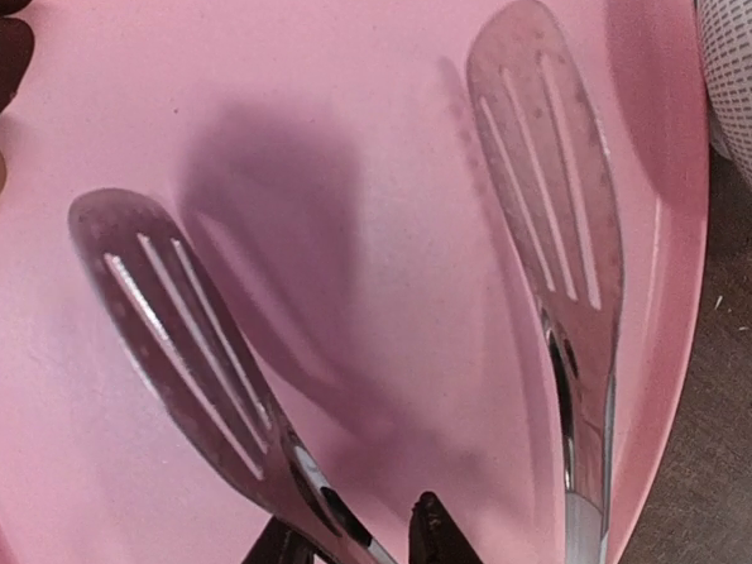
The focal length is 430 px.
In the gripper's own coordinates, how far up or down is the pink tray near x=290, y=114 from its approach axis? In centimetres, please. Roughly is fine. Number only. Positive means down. -8
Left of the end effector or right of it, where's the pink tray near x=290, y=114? left
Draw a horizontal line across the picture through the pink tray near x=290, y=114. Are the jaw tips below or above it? below
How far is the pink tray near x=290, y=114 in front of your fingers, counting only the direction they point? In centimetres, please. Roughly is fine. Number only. 3
